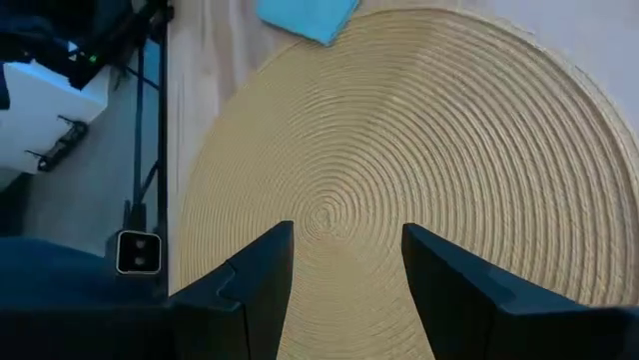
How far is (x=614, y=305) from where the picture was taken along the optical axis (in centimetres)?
15.0

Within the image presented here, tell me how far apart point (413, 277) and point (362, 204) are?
13.7cm

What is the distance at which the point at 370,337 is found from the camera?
20.8 cm

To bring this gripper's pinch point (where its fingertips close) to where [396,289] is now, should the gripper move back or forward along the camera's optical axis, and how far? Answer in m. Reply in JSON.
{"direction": "forward", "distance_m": 0.097}

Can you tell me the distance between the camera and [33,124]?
241.0 centimetres

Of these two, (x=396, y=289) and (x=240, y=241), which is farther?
(x=240, y=241)

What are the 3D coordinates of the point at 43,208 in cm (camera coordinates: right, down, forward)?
(-215.4, 19.8, 249.6)

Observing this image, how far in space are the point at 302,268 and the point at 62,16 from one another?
67.8 centimetres

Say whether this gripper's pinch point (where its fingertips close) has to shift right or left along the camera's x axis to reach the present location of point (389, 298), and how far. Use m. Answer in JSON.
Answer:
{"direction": "right", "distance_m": 0.034}

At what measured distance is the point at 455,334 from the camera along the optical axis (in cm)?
7.3

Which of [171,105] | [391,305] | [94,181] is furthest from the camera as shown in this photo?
[94,181]

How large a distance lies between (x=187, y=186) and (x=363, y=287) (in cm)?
24.2

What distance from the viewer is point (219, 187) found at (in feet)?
1.096

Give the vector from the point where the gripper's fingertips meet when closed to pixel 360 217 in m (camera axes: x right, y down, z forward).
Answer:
(0.018, 0.006, 0.120)

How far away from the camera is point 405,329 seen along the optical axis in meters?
0.198

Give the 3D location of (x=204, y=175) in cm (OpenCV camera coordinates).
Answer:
(-12.7, -0.8, 35.4)

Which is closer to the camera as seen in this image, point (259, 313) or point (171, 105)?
point (259, 313)

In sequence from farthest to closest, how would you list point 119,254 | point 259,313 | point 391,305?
point 119,254
point 391,305
point 259,313

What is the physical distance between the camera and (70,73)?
633 millimetres

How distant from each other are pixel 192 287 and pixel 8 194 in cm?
381.1

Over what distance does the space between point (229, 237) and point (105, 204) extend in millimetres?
2056

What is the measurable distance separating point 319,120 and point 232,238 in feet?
0.447

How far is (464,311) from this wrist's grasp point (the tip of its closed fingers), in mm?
46

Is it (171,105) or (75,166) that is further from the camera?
(75,166)

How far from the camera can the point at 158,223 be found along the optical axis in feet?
1.233

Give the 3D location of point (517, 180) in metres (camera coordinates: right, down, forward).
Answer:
(0.113, -0.001, 0.185)

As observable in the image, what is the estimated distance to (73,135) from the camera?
2586mm
